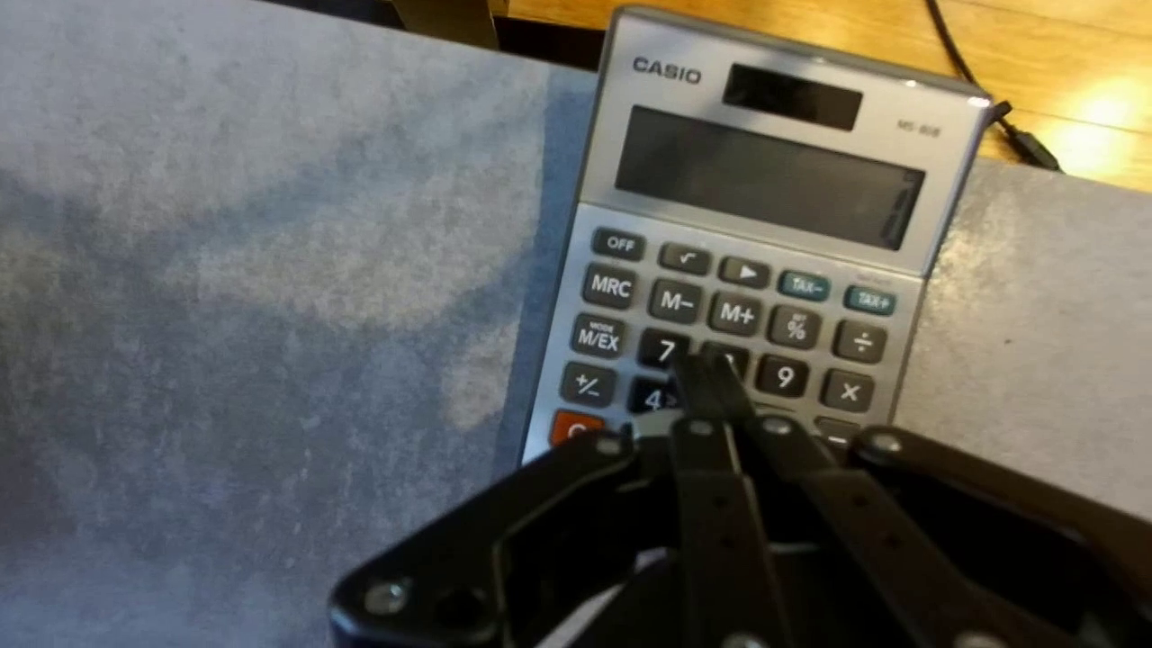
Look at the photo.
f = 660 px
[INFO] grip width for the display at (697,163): 22 millimeters
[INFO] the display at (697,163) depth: 182 millimeters
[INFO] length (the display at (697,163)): 82 millimeters
